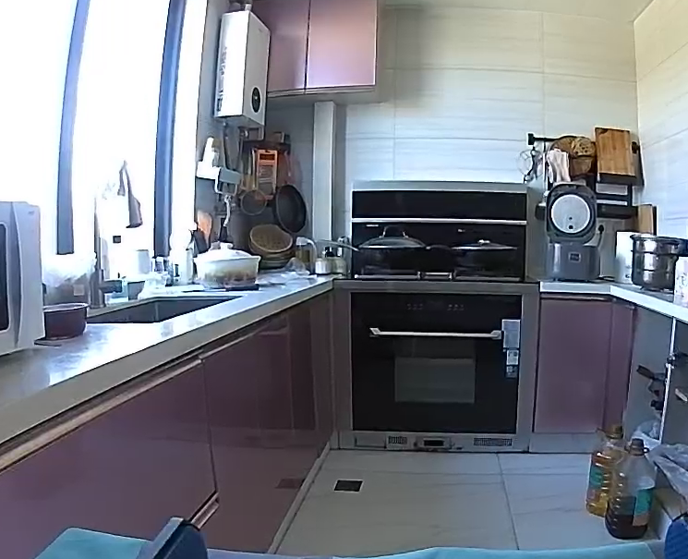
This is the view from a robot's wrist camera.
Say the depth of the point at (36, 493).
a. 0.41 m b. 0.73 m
b. 0.73 m
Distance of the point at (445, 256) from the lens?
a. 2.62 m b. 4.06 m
a. 2.62 m
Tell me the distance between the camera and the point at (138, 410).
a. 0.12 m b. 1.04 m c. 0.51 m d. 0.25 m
b. 1.04 m
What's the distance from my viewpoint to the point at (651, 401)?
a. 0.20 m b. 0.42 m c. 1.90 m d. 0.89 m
c. 1.90 m
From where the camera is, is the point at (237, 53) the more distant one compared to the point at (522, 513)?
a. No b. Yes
b. Yes
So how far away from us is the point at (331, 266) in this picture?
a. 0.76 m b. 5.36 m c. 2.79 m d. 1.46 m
c. 2.79 m
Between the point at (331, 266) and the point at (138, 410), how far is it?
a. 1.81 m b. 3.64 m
a. 1.81 m
